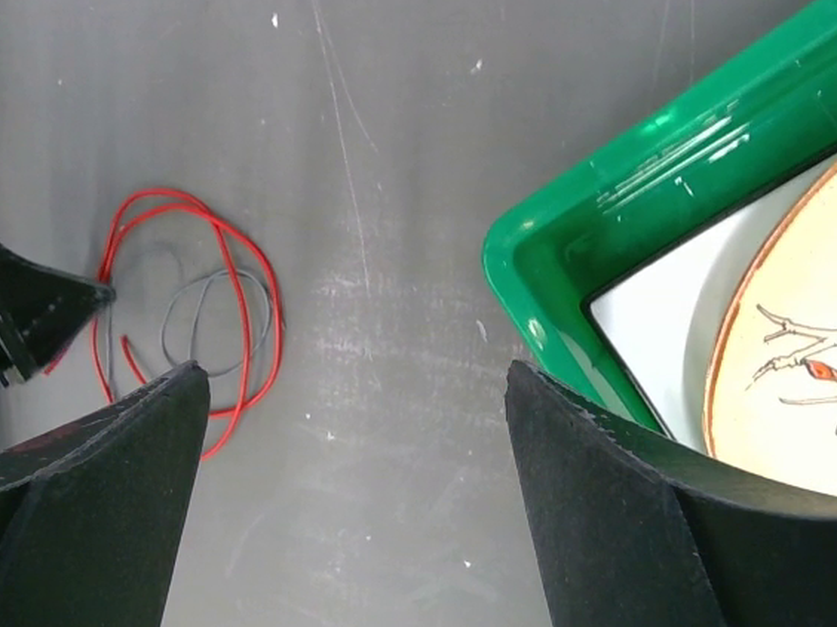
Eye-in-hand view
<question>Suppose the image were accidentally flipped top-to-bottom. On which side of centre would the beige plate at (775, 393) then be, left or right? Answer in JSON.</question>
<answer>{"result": "right"}</answer>
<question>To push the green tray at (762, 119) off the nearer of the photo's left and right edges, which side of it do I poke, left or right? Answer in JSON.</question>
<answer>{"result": "left"}</answer>
